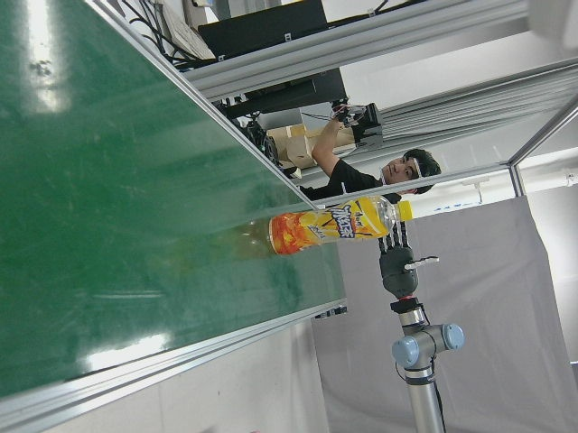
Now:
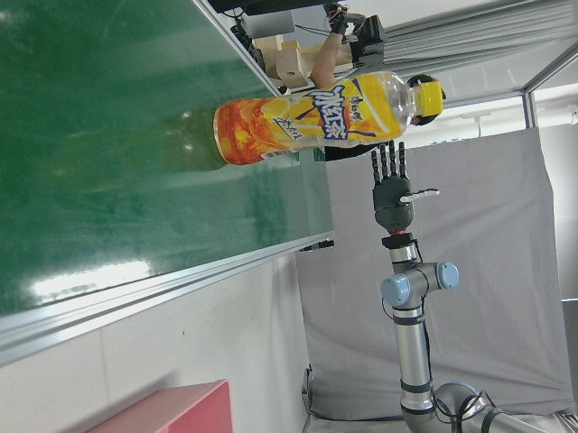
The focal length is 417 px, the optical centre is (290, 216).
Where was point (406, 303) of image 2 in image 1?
[416, 364]
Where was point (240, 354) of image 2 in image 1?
[265, 415]
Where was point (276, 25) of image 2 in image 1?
[287, 117]
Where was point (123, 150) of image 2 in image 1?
[207, 247]
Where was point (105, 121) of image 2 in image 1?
[198, 231]
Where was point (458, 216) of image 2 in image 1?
[461, 279]
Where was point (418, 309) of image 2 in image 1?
[428, 370]
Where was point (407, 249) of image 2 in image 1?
[415, 313]
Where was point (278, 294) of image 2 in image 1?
[297, 360]
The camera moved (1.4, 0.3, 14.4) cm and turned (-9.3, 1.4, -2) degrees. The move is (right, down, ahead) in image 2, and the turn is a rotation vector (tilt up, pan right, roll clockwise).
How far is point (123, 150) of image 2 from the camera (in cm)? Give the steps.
Same point in image 1: (207, 247)
Lens distortion: small
Without the rotation = (207, 247) rotated by (9.3, -1.4, 2) degrees = (196, 176)
Shift in x = 196 - 123 = 73 px
Pixels from centre = 196 - 290 = -94 px
Depth = (focal length * move right - pixels from centre * move ahead) / shift = (417 * 1.4 - (-94) * 14.4) / 73 = (583.8 - (-1353.6)) / 73 = 1937.4 / 73 = 26.5 cm
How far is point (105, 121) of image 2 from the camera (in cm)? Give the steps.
Same point in image 1: (198, 231)
Lens distortion: small
Without the rotation = (198, 231) rotated by (9.3, -1.4, 2) degrees = (187, 159)
Shift in x = 187 - 105 = 82 px
Pixels from centre = 187 - 290 = -103 px
Depth = (focal length * move right - pixels from centre * move ahead) / shift = (417 * 1.4 - (-103) * 14.4) / 82 = (583.8 - (-1483.2)) / 82 = 2067 / 82 = 25.2 cm
